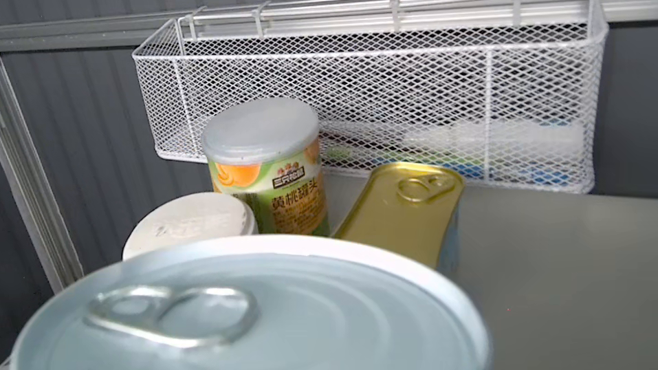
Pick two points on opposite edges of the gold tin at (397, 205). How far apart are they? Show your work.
True size: about 5.7 cm
Opposite edges: (361, 193), (457, 225)
Size in the image = sqrt((457 - 361)^2 + (225 - 193)^2) = 101 px
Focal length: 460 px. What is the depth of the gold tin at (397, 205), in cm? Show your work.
Depth = focal length * true size / size in the image = 460 * 5.7 / 101 = 26.0 cm
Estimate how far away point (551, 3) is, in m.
0.368
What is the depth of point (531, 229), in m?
0.293
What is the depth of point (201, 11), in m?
0.530
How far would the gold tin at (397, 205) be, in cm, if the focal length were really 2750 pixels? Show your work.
Depth = focal length * true size / size in the image = 2750 * 5.7 / 101 = 155.2 cm
